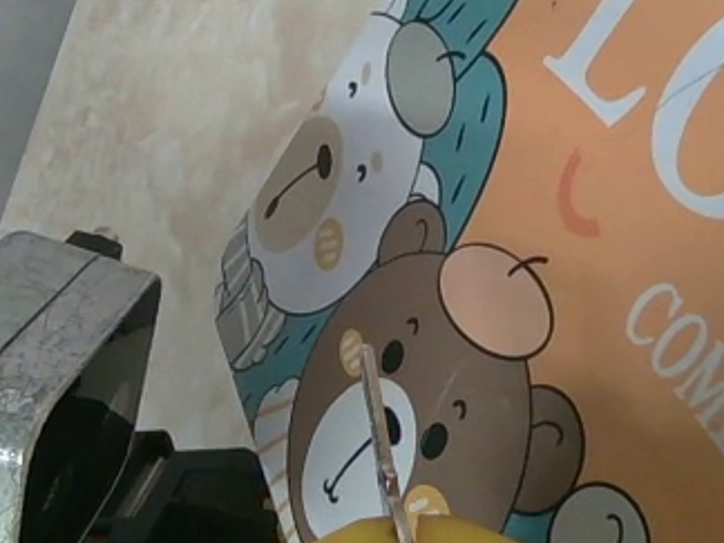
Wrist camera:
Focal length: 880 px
lens-to-spot at 45,385 distance (m): 0.110
farther item, the spot at 83,443 vs the key at 398,526: spot at 83,443
3D distance between the spot at 579,220 and the key at 398,526 (m): 0.040
further back: the spot at 307,50 or the spot at 199,86: spot at 199,86
